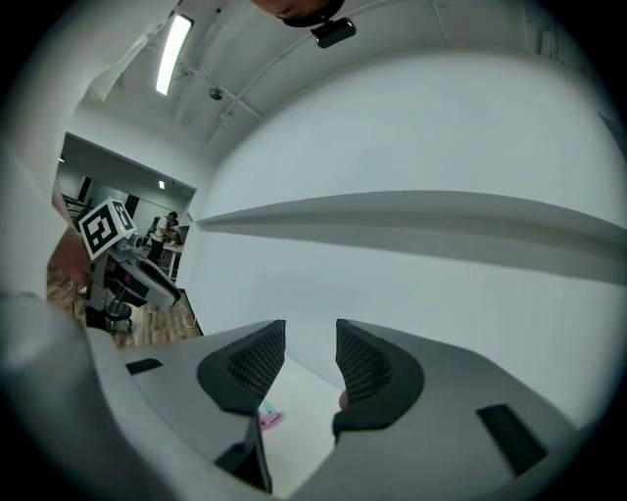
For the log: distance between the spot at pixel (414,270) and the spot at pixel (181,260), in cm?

374.1cm

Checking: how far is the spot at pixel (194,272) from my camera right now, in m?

2.248m

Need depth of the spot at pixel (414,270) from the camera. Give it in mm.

454mm

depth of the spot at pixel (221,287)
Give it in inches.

52.2in

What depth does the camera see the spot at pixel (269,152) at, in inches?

42.3in

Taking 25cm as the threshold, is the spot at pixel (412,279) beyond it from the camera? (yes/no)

yes

